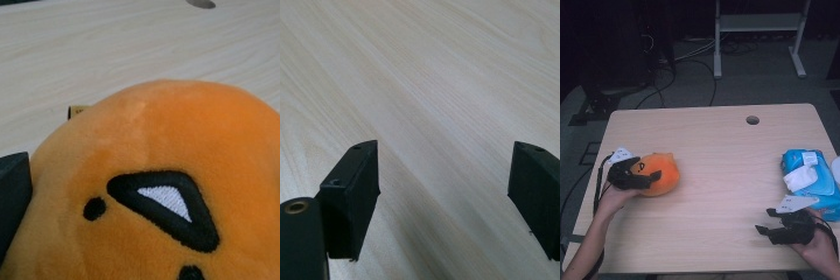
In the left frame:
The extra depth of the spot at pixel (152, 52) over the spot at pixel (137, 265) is 9.4 inches.
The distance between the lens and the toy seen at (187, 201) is 3.0 inches.
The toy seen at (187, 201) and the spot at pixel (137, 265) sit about 0.8 inches from each other.
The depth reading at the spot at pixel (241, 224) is 2.9 inches.
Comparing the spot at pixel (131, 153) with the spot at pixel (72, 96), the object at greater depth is the spot at pixel (72, 96).
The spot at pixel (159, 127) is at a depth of 3.3 inches.
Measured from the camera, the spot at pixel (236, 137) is 3.3 inches away.
